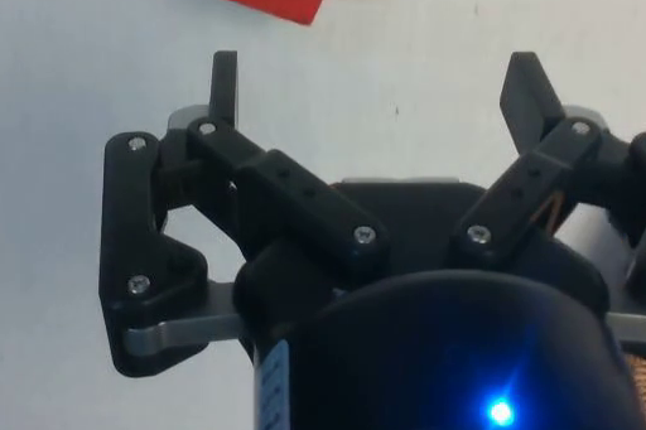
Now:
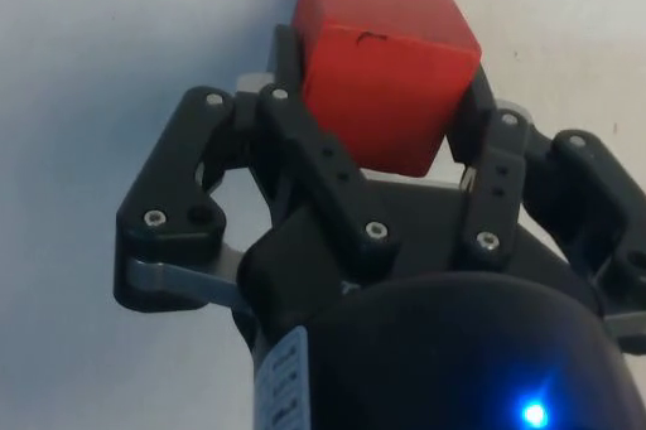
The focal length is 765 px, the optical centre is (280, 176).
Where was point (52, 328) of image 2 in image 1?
[29, 171]
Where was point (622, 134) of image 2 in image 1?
[481, 17]
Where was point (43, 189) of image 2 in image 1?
[24, 44]
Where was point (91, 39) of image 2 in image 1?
out of view
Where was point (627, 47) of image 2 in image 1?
out of view
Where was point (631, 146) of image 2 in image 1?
[489, 28]
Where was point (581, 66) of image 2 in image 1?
out of view
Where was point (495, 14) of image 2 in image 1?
out of view
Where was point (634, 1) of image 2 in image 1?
out of view
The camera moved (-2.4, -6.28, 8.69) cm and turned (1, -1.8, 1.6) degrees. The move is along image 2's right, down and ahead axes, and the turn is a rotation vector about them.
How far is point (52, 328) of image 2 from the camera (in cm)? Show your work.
Same point in image 1: (29, 171)
Lens distortion: small
With the camera's turn undone = (29, 171) rotated by (-1, 1.8, -1.6) degrees = (55, 191)
Disparity in y = 191 - 328 = -137 px
Pixels from centre = 191 - 176 = 15 px
Depth = (focal length * move down - pixels from centre * move ahead) / disparity = (765 * (-6.28) - 15 * 8.69) / (-137) = (-4804.2 - 130.35) / (-137) = -4934.55 / (-137) = 36.0 cm
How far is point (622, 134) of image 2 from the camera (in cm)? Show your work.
Same point in image 1: (481, 17)
Lens distortion: small
With the camera's turn undone = (481, 17) rotated by (-1, 1.8, -1.6) degrees = (502, 24)
Disparity in x = 502 - 622 = -120 px
Pixels from centre = 502 - 280 = 222 px
Depth = (focal length * move right - pixels from centre * move ahead) / disparity = (765 * (-2.4) - 222 * 8.69) / (-120) = (-1836 - 1929.18) / (-120) = -3765.18 / (-120) = 31.4 cm
